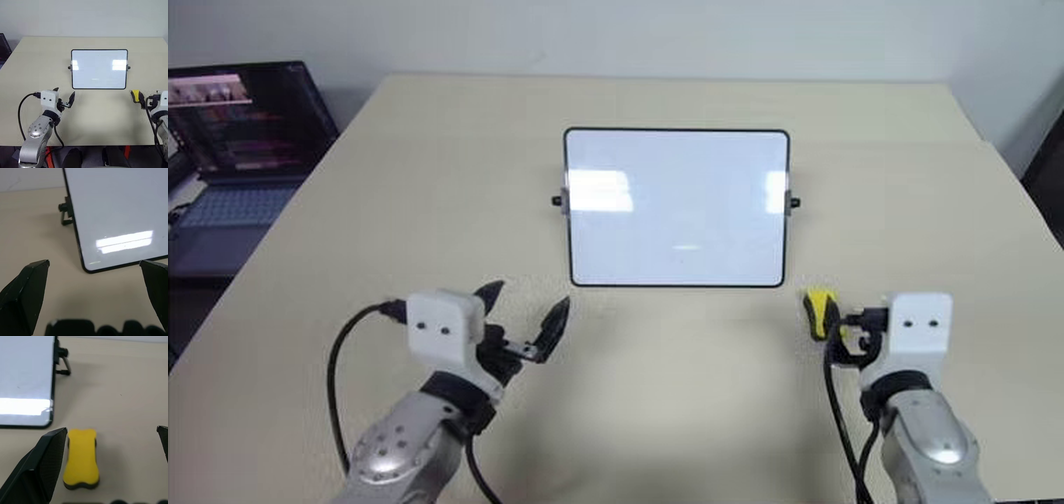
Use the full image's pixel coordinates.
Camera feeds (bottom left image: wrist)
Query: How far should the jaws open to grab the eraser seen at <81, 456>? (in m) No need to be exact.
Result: 0.03 m
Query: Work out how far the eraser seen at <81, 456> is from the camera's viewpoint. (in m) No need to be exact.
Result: 0.16 m
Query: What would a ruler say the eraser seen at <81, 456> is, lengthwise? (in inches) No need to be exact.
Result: 3 in
